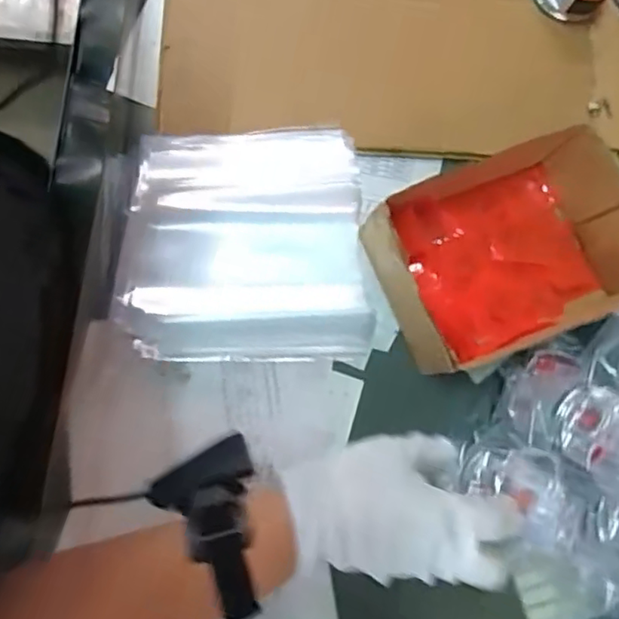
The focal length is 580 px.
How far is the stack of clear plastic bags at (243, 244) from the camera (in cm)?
54.5
